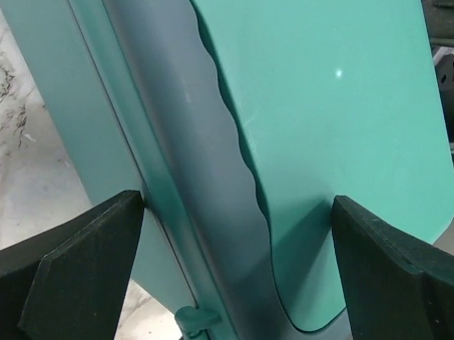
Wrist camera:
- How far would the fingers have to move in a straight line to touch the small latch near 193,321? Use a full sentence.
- The gap between the jaw tips and the small latch near 193,321 is about 1.7 inches.
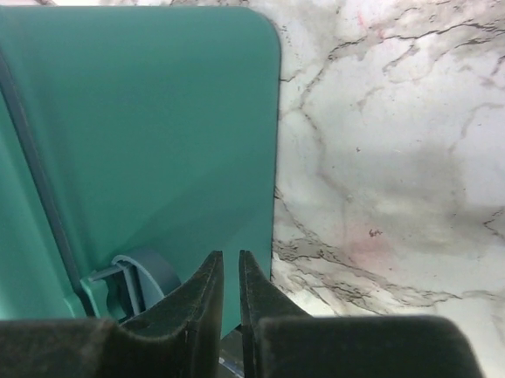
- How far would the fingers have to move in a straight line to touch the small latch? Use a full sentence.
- The gap between the jaw tips and the small latch is about 1.5 inches.
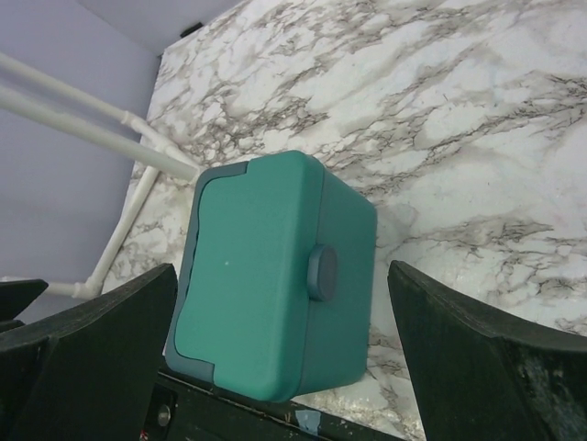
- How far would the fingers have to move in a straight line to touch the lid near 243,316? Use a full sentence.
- The gap between the jaw tips and the lid is about 6.6 inches.
